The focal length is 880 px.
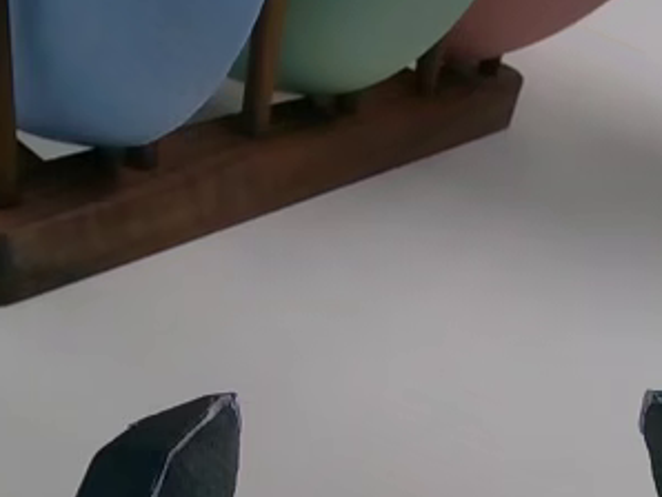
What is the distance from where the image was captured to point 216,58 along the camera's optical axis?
0.633 feet

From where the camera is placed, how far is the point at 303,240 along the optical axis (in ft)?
0.813

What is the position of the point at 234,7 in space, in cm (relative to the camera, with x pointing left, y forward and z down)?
(1.9, 18.3, -4.8)

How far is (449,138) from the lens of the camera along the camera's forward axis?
0.309 metres

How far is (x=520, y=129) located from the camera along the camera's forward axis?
13.29 inches

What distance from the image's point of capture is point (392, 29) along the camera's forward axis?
0.242 m

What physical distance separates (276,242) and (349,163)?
4.3 cm

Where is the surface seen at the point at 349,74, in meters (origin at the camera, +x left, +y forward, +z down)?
(-0.006, 0.255, -0.049)

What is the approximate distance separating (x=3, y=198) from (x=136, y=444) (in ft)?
0.453

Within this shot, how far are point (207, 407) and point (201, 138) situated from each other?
0.159 meters

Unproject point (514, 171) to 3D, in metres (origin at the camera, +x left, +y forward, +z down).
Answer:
(-0.064, 0.307, -0.026)

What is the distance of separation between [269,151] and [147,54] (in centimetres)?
6.6

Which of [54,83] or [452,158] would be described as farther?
[452,158]

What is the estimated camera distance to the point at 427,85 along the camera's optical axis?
29.6 centimetres

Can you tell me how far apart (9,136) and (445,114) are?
15.1cm

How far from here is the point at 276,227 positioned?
251mm

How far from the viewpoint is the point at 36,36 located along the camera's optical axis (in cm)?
18.7

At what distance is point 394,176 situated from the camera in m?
0.290

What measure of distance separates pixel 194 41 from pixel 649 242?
0.167m
